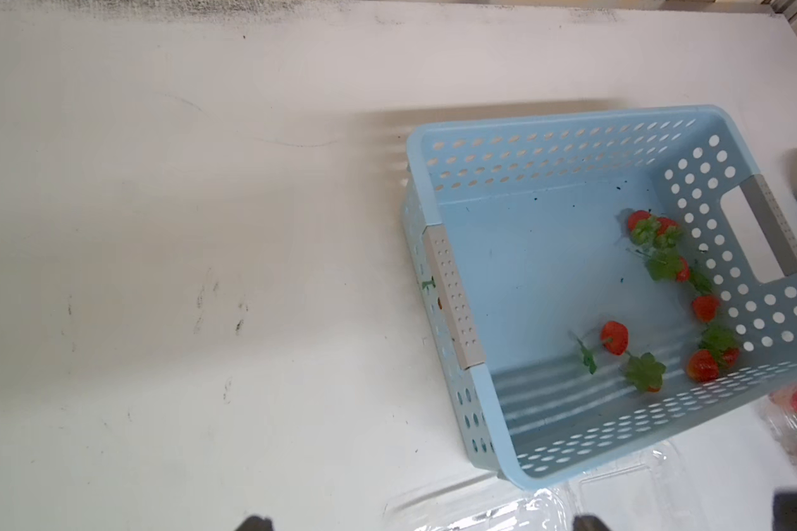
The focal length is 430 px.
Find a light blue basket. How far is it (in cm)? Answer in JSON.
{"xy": [520, 195], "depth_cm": 37.4}
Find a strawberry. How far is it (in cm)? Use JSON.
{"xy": [613, 337], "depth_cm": 34.1}
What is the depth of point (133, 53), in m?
0.326
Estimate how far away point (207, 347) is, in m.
0.274
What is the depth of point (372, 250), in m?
0.325
